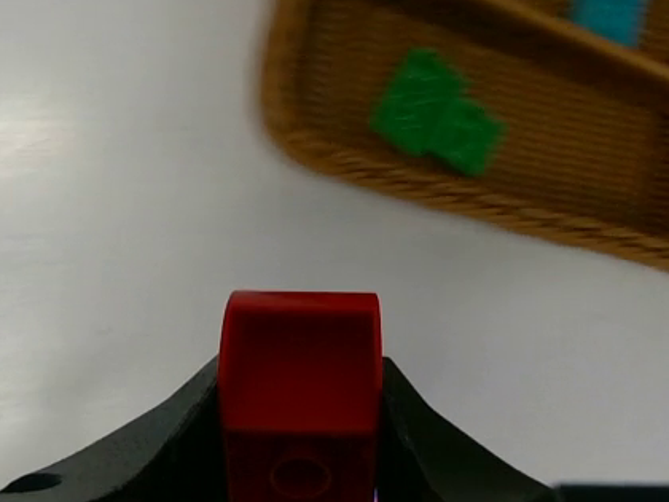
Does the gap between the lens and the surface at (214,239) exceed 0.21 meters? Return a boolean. True
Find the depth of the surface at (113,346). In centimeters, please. 33.5 centimeters.
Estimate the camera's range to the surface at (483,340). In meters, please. 0.402 meters.
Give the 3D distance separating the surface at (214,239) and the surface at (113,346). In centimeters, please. 8.0 centimeters.
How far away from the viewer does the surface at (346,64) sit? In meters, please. 0.348 meters.
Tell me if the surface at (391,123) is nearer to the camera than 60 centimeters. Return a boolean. True
